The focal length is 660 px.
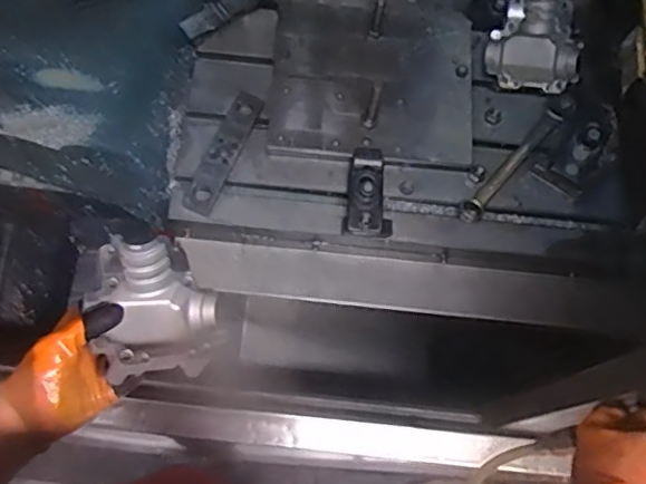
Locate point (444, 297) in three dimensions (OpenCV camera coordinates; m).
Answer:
(0.185, 0.084, 1.024)

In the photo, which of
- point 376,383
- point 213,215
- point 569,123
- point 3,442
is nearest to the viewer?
point 3,442

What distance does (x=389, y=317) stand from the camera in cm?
113.9

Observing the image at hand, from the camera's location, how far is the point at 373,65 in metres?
1.01

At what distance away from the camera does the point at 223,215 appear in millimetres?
939

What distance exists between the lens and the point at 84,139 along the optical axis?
116.5 centimetres

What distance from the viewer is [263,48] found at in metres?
1.08

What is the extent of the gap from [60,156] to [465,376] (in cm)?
76.8

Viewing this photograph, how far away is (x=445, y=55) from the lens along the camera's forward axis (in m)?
1.03

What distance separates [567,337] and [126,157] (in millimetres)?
764

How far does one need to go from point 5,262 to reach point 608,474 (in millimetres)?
1267

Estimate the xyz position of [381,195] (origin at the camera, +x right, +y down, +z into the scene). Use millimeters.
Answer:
(82, -66, 949)

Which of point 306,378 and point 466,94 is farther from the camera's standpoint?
point 306,378

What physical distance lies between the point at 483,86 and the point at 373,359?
48.5cm

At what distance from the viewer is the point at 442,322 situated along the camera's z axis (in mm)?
1114

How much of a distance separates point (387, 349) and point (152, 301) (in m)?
0.55

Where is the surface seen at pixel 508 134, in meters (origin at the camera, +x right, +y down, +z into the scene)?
(0.279, -0.163, 1.019)

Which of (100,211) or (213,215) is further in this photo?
(100,211)

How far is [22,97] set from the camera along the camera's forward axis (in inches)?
46.98

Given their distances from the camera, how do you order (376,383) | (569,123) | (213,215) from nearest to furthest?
1. (213,215)
2. (569,123)
3. (376,383)

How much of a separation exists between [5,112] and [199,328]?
735mm

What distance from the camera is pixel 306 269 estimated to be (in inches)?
39.69

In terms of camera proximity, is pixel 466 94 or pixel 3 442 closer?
pixel 3 442
